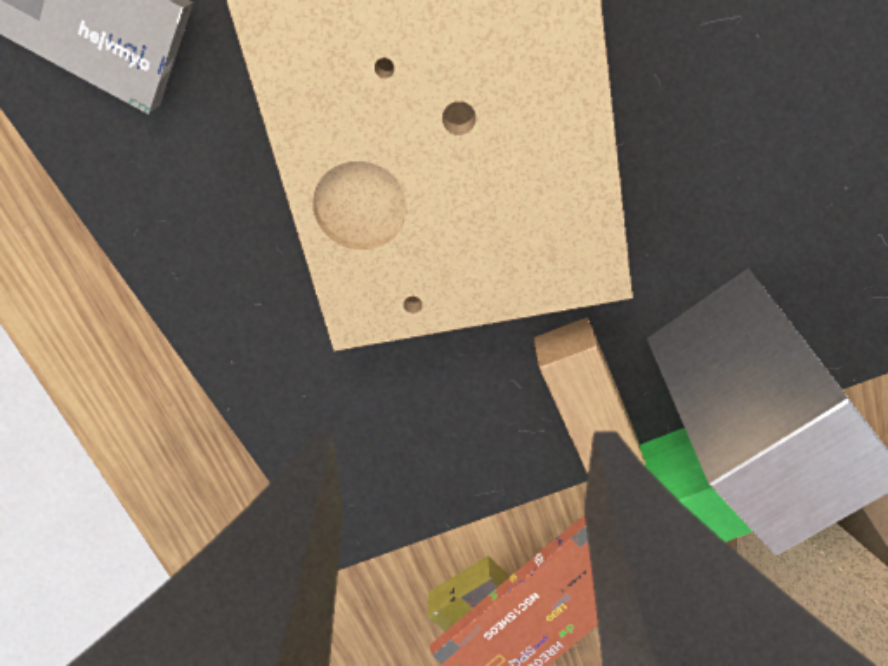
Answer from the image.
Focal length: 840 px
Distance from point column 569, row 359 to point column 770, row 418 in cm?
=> Around 9.9cm.
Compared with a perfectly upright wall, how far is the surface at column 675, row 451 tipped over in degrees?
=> Around 0°.
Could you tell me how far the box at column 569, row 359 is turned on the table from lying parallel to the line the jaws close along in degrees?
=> Around 67°.
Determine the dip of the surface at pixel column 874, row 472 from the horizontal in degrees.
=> Around 0°.
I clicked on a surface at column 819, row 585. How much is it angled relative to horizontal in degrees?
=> Around 71°.
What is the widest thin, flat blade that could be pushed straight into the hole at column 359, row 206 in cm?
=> Around 3.9cm.
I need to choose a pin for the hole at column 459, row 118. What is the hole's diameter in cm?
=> Around 1.4cm.
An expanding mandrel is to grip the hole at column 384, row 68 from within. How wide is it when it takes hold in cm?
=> Around 0.8cm.
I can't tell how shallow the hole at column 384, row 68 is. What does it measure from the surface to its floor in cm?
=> Around 1.4cm.
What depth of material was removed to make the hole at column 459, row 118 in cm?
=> Around 1.6cm.
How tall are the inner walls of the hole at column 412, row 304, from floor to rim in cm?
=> Around 1.1cm.
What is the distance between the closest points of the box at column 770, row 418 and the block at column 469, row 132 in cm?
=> Around 4.3cm.
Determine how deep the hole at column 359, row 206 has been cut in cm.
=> Around 0.8cm.
